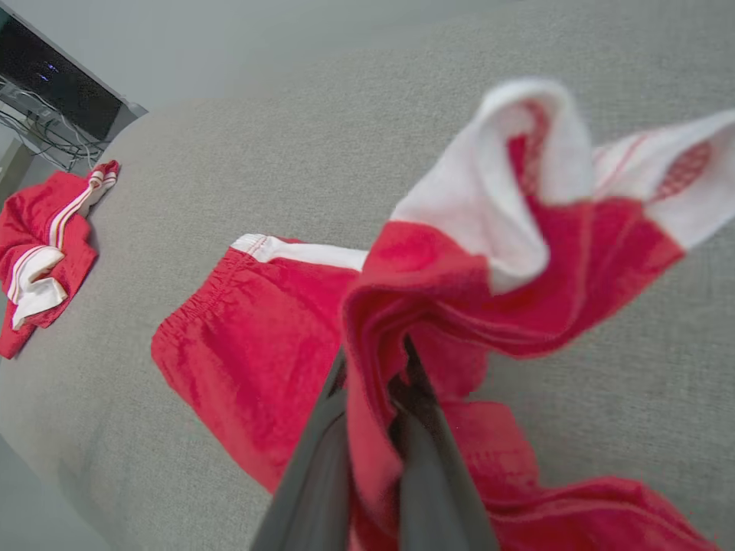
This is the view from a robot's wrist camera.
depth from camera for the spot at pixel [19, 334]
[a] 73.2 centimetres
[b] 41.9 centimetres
[b] 41.9 centimetres

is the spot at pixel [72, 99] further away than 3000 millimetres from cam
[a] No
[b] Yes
[a] No

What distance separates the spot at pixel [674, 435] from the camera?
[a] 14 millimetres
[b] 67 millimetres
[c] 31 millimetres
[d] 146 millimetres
[d] 146 millimetres

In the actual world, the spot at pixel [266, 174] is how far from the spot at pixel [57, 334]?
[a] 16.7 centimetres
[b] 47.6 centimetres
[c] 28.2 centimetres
[c] 28.2 centimetres

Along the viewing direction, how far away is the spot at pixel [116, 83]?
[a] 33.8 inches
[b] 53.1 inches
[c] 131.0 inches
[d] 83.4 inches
[a] 33.8 inches

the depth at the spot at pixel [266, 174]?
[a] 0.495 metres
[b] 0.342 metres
[b] 0.342 metres

